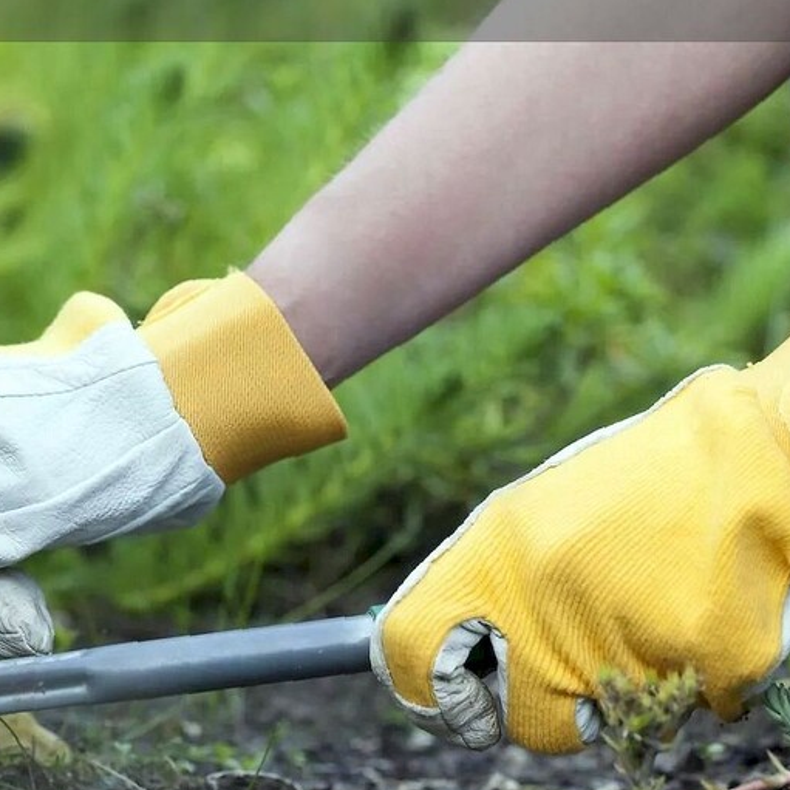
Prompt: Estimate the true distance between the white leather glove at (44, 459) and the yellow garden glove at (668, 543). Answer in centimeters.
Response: 19.2cm.

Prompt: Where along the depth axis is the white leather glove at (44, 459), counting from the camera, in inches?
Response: 29.7in.

